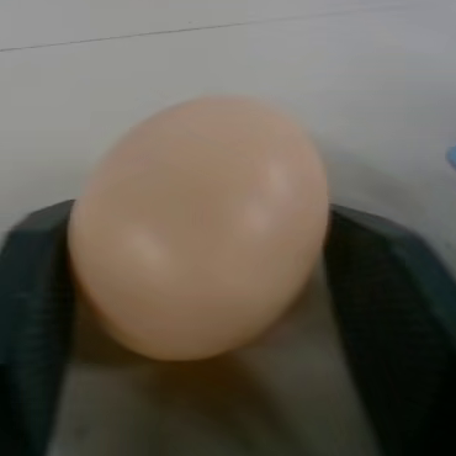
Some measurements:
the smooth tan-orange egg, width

Around 47 mm.

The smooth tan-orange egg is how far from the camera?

Around 73 mm.

